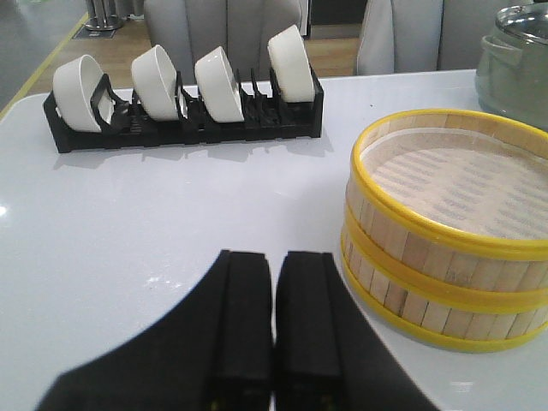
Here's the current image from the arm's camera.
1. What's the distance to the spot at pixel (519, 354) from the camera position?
371 mm
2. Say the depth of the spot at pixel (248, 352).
77 mm
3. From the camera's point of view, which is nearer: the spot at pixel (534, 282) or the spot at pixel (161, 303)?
The spot at pixel (534, 282)
